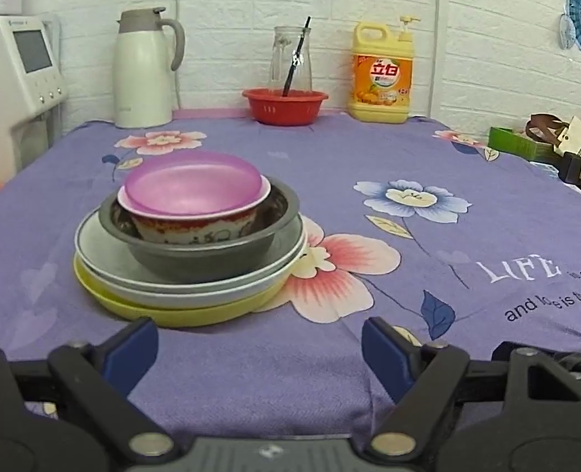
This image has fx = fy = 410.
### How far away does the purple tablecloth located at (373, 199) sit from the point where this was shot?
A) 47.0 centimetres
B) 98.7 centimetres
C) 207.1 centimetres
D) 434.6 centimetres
A)

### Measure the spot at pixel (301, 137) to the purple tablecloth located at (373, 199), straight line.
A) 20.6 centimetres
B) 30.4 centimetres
B)

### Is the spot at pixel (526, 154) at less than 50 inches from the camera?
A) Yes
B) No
A)

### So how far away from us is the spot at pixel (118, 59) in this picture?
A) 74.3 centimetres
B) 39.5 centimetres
A)

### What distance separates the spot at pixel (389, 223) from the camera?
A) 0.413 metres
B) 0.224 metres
A)

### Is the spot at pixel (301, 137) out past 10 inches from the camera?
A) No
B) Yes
B)

